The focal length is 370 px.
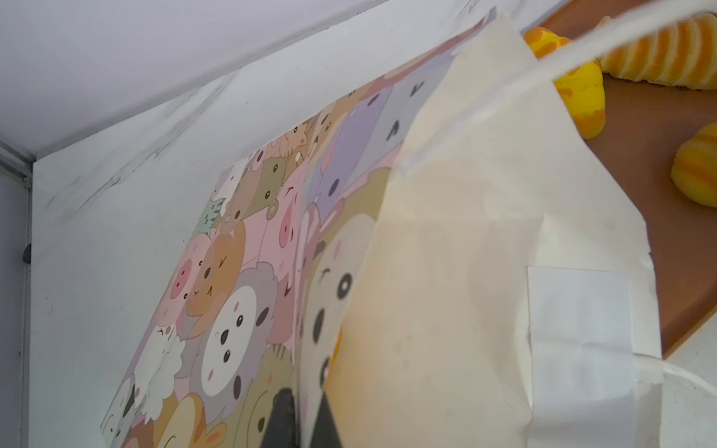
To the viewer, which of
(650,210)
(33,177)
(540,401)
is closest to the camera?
(540,401)

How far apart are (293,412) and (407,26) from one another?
1.583ft

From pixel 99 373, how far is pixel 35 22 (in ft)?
1.184

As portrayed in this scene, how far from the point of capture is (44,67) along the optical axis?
0.386 m

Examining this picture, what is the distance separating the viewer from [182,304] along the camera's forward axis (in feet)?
0.681

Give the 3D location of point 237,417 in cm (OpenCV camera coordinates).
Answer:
(-4.0, 5.8, 11.9)

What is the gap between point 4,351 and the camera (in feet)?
1.139

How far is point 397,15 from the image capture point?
482 millimetres

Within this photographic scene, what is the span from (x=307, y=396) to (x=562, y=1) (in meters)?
0.541

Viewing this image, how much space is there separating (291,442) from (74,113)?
56.1 centimetres

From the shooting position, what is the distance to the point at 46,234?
40.4 cm

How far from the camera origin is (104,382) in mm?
342

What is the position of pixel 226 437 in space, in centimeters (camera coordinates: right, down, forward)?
(-4.4, 6.5, 11.9)

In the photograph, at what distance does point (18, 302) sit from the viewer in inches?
15.00

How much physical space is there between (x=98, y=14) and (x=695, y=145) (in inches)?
23.51

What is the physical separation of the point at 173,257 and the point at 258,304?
0.290 meters

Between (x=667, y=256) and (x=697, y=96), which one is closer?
(x=667, y=256)

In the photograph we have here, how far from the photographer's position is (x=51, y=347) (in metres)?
0.357

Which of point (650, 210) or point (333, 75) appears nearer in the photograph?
point (650, 210)

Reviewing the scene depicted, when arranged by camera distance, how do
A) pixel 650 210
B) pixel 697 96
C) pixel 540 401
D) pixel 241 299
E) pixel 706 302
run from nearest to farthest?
pixel 241 299 < pixel 540 401 < pixel 706 302 < pixel 650 210 < pixel 697 96

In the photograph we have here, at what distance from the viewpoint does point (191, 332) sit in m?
0.179

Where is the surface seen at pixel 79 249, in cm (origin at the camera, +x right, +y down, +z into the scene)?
(-32.8, 2.9, 39.3)

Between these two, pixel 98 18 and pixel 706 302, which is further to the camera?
pixel 98 18
